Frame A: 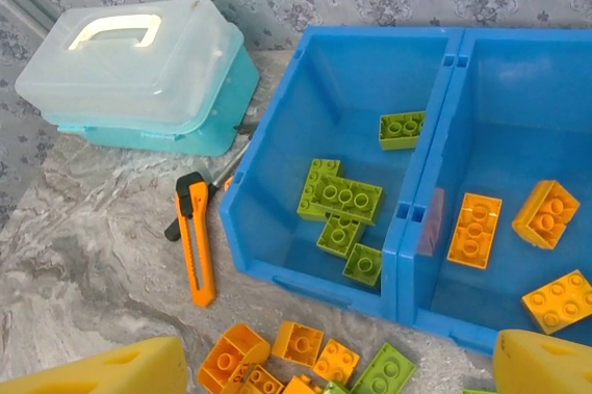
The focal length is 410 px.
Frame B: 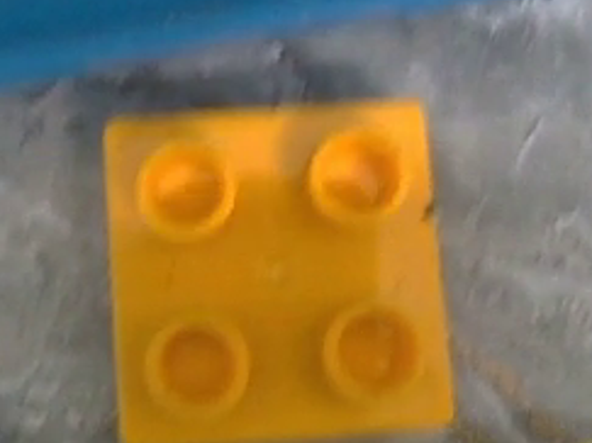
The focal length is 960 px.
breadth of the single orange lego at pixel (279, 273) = 31 millimetres
